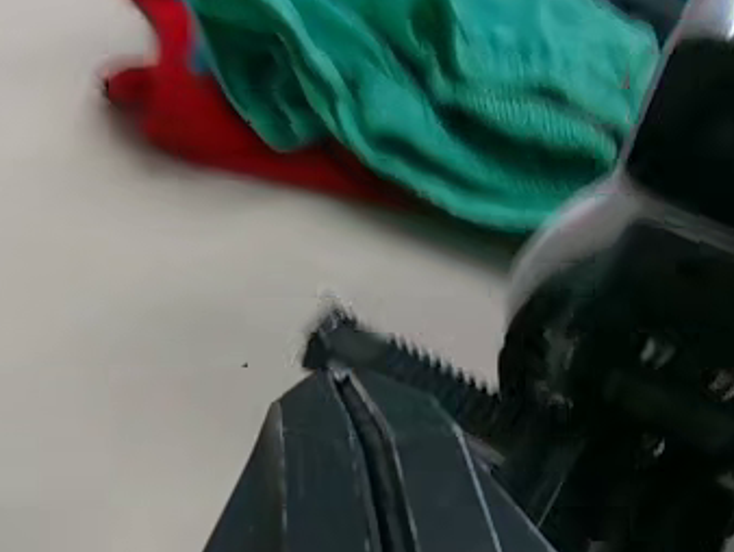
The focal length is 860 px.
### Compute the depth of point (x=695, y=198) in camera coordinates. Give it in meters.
It's 0.133 m away.

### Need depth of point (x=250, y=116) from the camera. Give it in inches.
The depth is 12.2 in.

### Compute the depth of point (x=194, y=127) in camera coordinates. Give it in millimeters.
Estimated at 307 mm.

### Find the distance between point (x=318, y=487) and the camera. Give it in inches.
Maybe 2.7 in.

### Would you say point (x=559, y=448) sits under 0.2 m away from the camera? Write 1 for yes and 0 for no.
1

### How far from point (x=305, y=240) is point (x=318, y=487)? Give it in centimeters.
Just about 22.5 cm.

